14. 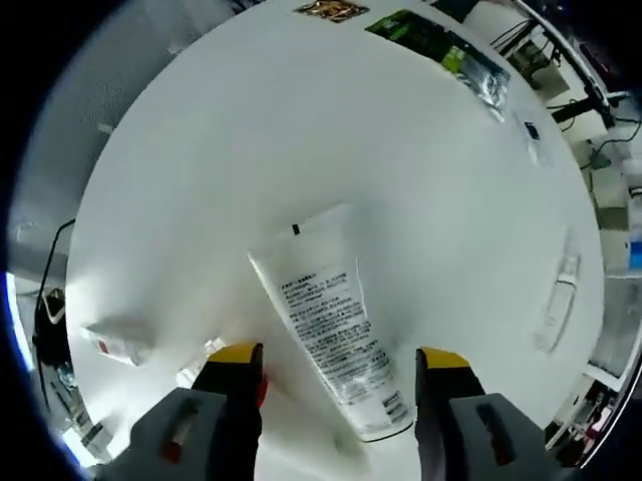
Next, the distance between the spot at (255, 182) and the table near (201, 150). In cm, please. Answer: 5.0
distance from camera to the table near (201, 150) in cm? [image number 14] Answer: 10.9
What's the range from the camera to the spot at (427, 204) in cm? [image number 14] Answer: 12.3
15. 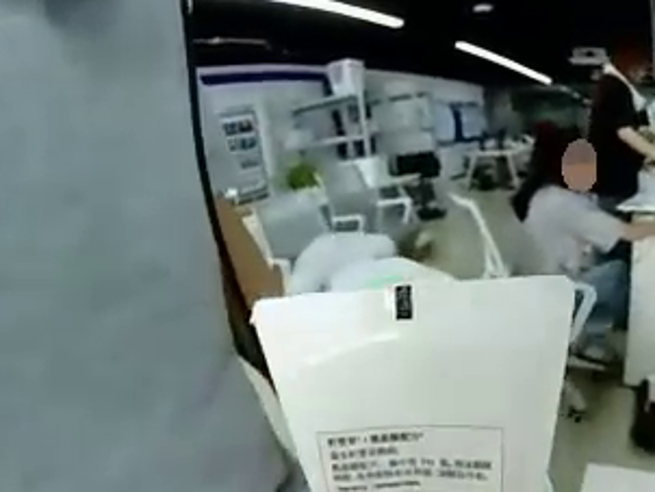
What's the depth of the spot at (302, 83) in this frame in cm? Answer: 533.8
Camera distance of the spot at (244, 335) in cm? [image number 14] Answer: 11.8
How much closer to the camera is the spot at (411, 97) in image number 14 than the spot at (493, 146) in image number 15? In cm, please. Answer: 487.8
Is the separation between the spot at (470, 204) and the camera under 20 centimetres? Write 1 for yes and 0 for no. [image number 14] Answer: 1
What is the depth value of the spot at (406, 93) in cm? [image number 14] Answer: 11.8
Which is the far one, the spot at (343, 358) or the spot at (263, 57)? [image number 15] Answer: spot at (263, 57)
